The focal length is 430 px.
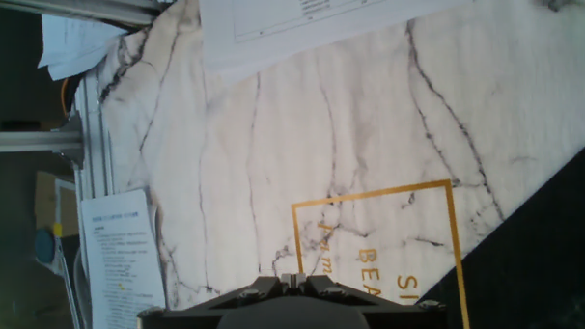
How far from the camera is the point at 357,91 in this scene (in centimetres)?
41.0

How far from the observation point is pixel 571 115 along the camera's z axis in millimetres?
308

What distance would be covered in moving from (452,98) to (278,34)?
0.198 m

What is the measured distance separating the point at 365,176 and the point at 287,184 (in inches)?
3.78

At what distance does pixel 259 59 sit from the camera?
481 millimetres

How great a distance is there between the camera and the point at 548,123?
1.040 ft

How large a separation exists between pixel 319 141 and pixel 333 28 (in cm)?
11.1

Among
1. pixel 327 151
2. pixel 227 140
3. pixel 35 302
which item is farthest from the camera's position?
pixel 35 302

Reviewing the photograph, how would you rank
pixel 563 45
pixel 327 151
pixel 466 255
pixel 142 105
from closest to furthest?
pixel 563 45 → pixel 466 255 → pixel 327 151 → pixel 142 105

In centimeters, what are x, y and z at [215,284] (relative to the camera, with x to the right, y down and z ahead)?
(-9.6, 15.0, 55.2)

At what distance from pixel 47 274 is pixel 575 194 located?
85.02 inches

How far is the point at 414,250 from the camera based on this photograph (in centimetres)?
38.8

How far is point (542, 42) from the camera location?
1.034 feet

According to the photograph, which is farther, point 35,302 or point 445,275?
point 35,302

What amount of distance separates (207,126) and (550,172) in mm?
374

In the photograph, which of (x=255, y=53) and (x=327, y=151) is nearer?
(x=327, y=151)

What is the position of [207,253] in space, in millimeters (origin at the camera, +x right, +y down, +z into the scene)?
(-108, 113, 557)

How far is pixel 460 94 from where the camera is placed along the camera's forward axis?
0.353 m

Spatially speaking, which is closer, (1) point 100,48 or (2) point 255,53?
(2) point 255,53

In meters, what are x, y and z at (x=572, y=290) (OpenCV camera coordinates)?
(0.205, 0.092, 0.316)

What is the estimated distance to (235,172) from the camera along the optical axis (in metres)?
0.518

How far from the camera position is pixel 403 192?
0.389m

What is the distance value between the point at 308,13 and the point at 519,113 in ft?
0.723
